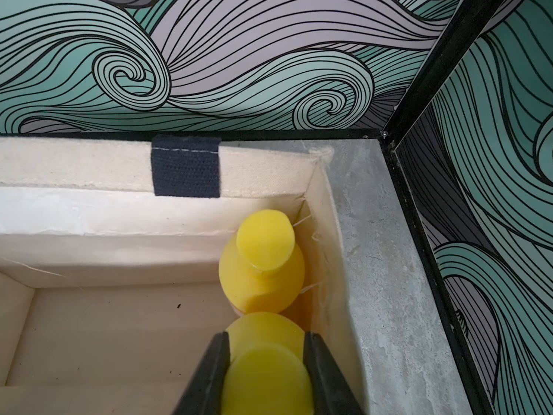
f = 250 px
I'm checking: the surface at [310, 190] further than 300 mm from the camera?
no
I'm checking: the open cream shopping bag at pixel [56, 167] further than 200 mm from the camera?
no
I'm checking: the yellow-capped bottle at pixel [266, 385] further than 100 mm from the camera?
no
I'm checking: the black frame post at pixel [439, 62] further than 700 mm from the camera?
no
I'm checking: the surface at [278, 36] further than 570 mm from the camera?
no
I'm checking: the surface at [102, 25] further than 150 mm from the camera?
yes
